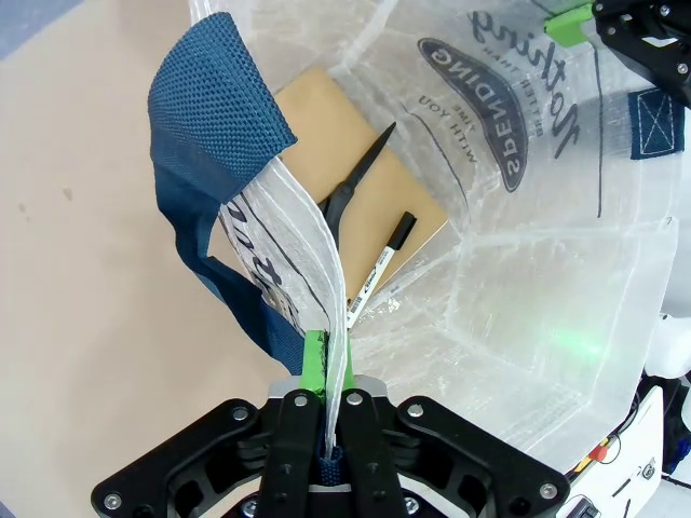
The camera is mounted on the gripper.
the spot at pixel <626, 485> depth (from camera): 69.3 cm
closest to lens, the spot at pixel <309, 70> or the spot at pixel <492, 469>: the spot at pixel <492, 469>
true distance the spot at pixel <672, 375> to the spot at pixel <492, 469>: 69.2 cm
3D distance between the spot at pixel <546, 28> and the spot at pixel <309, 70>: 25.0 cm
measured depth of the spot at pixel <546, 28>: 17.9 cm
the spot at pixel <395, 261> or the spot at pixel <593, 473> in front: the spot at pixel <395, 261>
